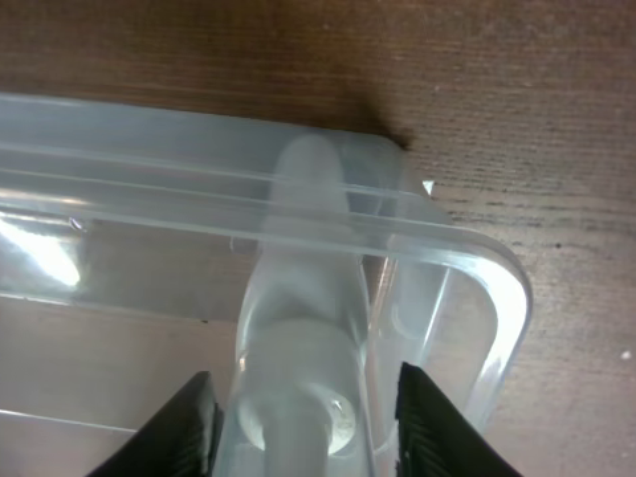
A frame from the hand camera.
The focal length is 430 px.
Question: Camera-to-surface at (437, 133) range?
Answer: approx. 17.7 centimetres

Question: Camera-to-surface at (543, 235) range?
Answer: approx. 19.8 centimetres

Question: Camera-to-surface at (592, 281) range?
Answer: approx. 21.0 centimetres

